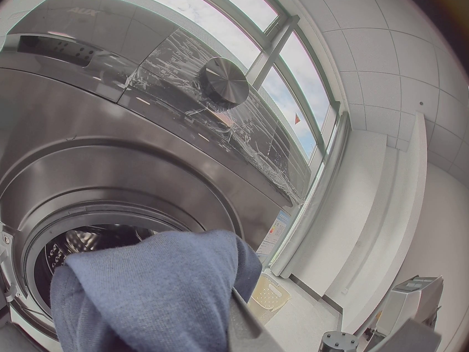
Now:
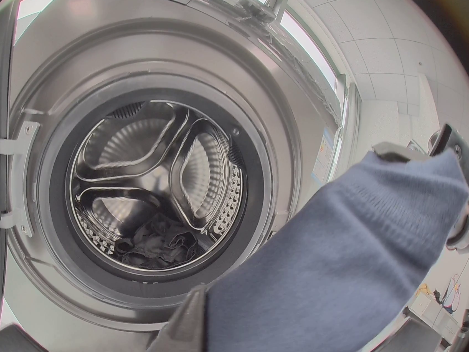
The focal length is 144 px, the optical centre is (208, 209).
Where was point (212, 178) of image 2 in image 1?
hidden
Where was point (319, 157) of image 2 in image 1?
[268, 237]
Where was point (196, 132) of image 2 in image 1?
hidden
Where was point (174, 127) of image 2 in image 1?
hidden
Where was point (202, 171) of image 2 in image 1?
hidden
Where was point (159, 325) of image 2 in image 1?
hidden
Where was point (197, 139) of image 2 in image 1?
hidden
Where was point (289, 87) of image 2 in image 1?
[240, 189]
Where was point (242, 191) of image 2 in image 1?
hidden
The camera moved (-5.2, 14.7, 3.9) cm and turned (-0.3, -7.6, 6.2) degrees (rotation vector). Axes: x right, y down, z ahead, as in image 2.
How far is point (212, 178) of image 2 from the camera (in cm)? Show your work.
In image 1: hidden, so can't triangulate
Depth ~ 50.6 cm
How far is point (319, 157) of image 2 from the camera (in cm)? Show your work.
In image 1: (268, 237)
Lens distortion: too large to triangulate
Depth ~ 23.4 cm
